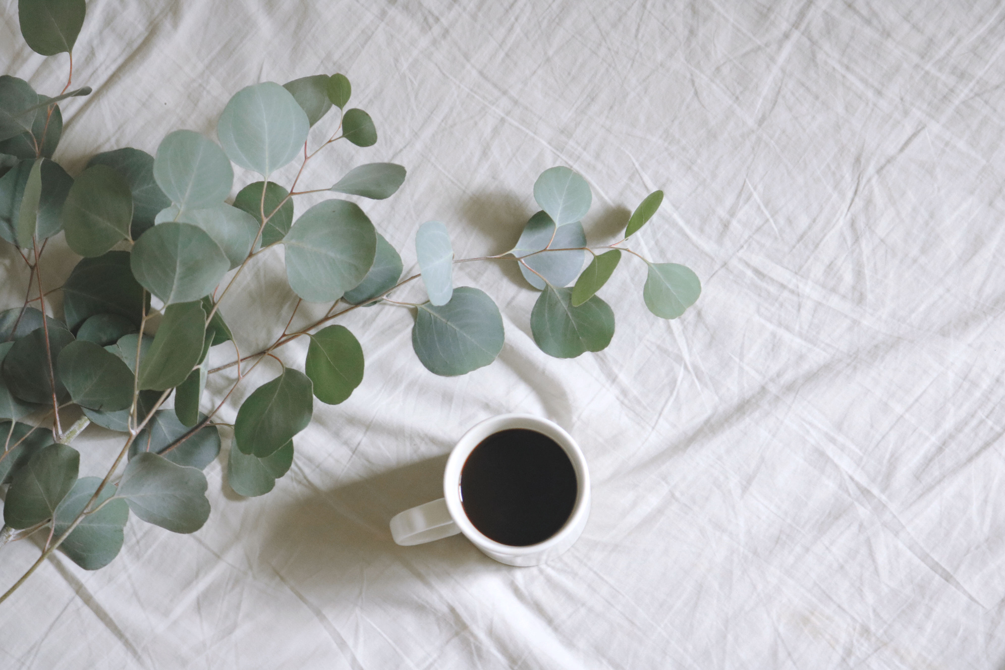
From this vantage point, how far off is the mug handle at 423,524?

It's about 549 millimeters away.

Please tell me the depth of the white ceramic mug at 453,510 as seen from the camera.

About 543 millimeters.

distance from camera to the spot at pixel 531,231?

The camera is 611 millimeters from the spot at pixel 531,231.

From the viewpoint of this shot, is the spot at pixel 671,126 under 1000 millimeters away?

yep

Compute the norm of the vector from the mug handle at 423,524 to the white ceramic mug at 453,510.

Roughly 21 millimeters.

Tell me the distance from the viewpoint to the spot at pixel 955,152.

The camera is 625 millimeters from the spot at pixel 955,152.

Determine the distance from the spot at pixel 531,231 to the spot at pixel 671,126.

About 120 millimeters, straight-line.

